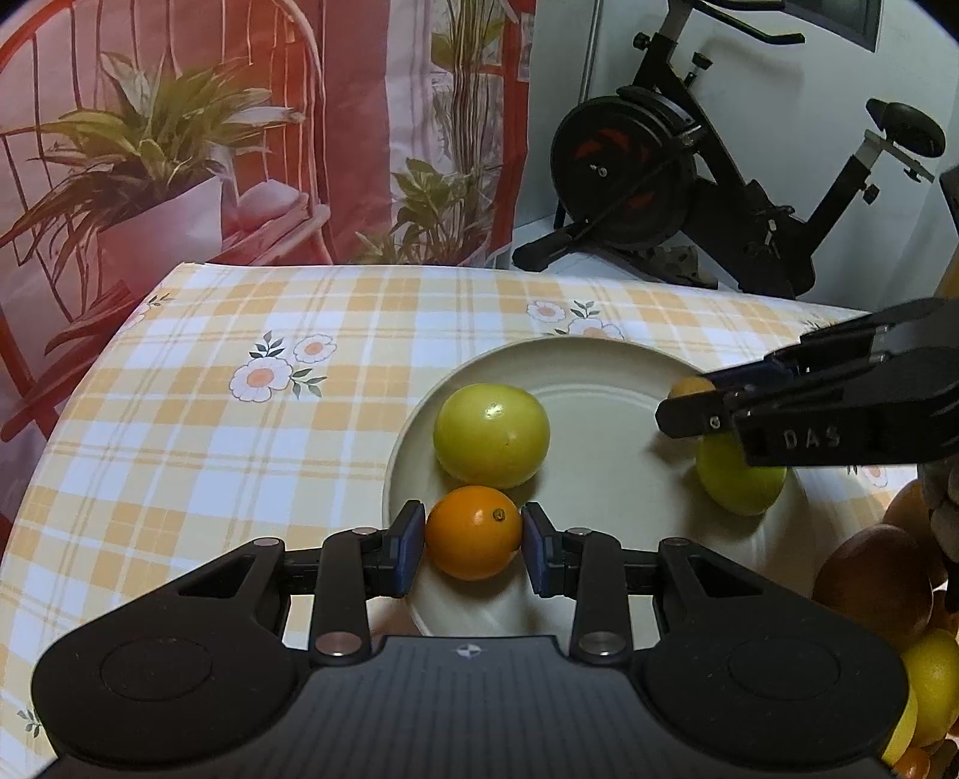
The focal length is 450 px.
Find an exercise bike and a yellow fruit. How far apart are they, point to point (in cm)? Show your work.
Exercise bike: pixel (627, 185), depth: about 110.7 cm
Yellow fruit: pixel (491, 431), depth: about 17.4 cm
Gap in the image plane: about 77.6 cm
Depth gap = 110.7 - 17.4 = 93.3 cm
Straight-line distance = sqrt(gap in the image plane^2 + depth gap^2) = sqrt(77.6^2 + 93.3^2) = 121.4 cm
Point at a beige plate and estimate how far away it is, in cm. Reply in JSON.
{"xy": [611, 474], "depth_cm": 20.5}
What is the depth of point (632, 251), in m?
1.312
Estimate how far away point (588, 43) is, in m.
1.096
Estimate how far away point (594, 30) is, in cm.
106.1
